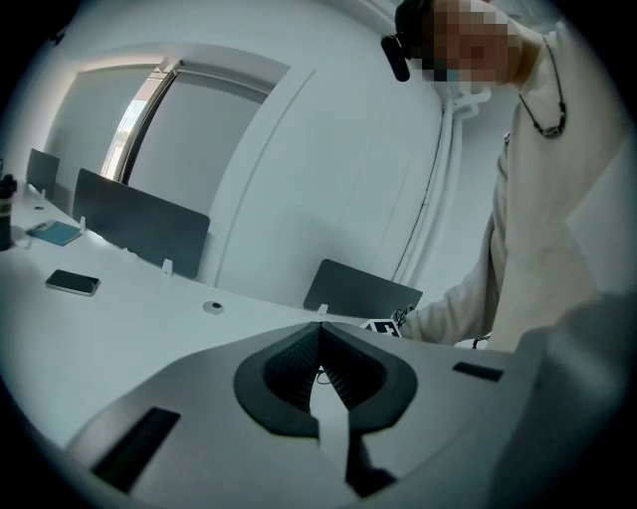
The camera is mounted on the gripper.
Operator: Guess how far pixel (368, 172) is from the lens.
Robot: 72.6 centimeters.
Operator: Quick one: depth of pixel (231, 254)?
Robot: 57.9 centimeters.
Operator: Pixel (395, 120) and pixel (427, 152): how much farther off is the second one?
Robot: 13.2 centimeters.
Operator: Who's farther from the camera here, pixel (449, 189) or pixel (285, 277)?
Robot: Pixel (449, 189).
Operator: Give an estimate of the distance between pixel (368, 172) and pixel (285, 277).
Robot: 69.4 centimeters.
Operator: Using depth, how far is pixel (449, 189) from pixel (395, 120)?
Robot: 63.6 centimeters.
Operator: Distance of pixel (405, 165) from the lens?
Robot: 80.2 centimeters.
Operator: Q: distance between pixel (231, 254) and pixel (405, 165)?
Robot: 110.0 centimeters.
